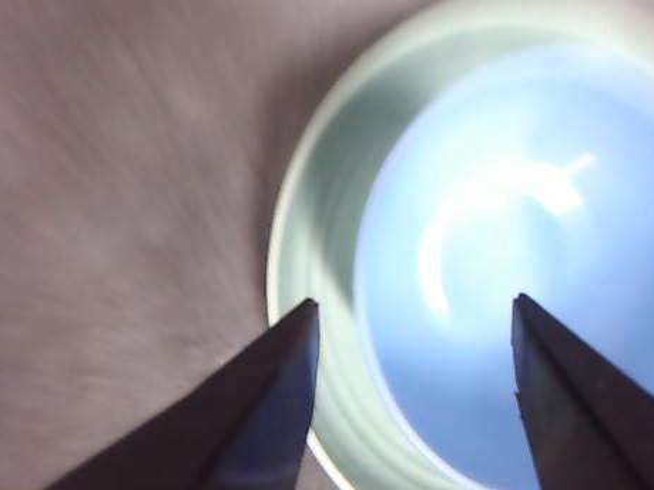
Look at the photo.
How far is the bowl at (x=550, y=275) displaced sideways from the gripper fingers in mm?
Answer:
55 mm to the right.
How much further along its pointing direction must the tool tip go to reach the level of the bowl at (x=550, y=275) in mm?
Answer:
~133 mm.
